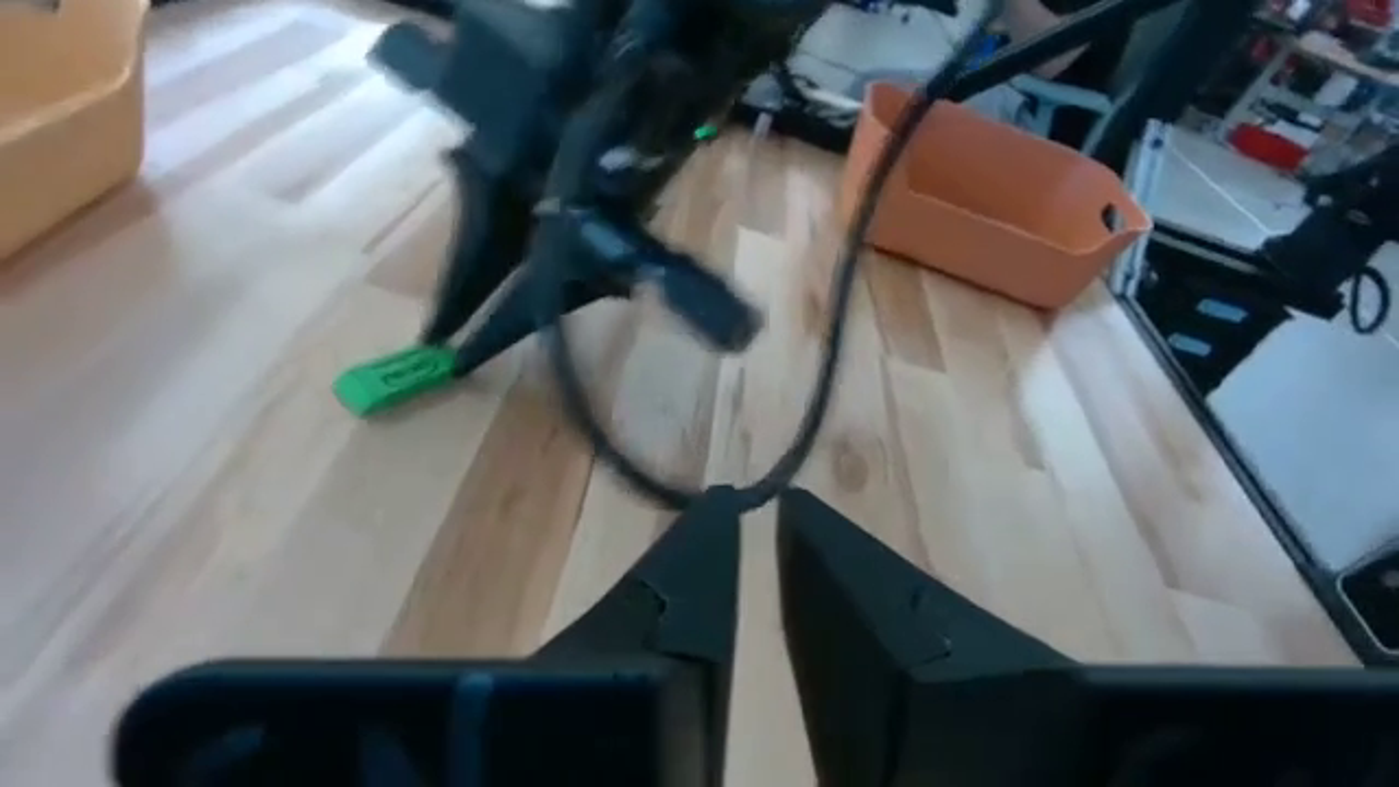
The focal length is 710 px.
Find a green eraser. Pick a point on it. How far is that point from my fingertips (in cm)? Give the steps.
Where the fingertips would meet: pixel (770, 523), depth ≈ 11.0 cm
Green eraser: pixel (394, 381), depth ≈ 26.6 cm
Forward = object depth − fingertip depth = 26.6 − 11.0 = 15.6 cm
Right of the fingertips ≈ -12.7 cm
Down from the fingertips ≈ -2.6 cm
Distance = √(forward² + right² + down²) = √(15.6² + (-12.7)² + (-2.6)²) = 20.3 cm
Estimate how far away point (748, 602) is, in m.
0.25
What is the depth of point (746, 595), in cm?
25.0
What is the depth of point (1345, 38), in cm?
385.0
